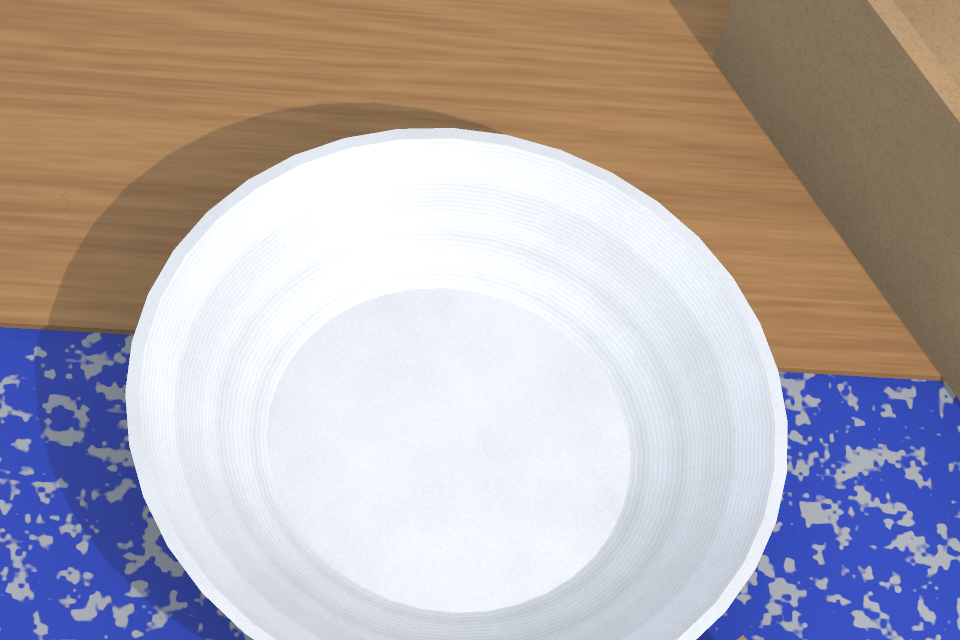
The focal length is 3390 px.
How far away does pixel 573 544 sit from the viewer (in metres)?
0.783

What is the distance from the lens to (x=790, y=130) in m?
0.842

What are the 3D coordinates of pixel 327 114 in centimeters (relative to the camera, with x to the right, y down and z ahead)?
(-3.8, -5.1, 83.8)

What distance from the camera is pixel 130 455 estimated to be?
0.785 meters

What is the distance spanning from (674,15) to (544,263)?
3.59 inches

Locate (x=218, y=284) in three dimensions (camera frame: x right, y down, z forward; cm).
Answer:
(-6.1, -0.8, 78.9)

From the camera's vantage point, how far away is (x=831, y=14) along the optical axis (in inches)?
31.56

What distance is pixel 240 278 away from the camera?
0.793 metres

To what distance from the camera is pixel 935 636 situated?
79.1 cm

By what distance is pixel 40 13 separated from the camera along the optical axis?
2.758 feet

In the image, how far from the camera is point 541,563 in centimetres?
77.9

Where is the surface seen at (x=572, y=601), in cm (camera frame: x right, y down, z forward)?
(2.1, 6.4, 77.2)

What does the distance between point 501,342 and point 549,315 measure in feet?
0.046

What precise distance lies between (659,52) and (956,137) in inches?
4.36

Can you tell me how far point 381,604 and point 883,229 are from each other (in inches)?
6.21

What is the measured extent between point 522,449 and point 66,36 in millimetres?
157

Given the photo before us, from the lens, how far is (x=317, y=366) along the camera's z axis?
797 mm

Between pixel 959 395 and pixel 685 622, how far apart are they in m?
0.107
